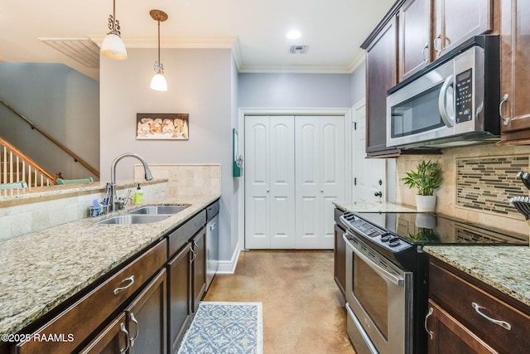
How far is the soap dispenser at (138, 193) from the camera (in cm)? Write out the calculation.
Edges: (139, 183), (138, 204)
Physical size ≈ 18.1 cm
Size in the image = √((139 − 138)² + (204 − 183)²) = 21 px
Focal length ≈ 260 px
Depth = focal length × physical size / size in the image = 260 × 18.1 / 21 = 224.1 cm
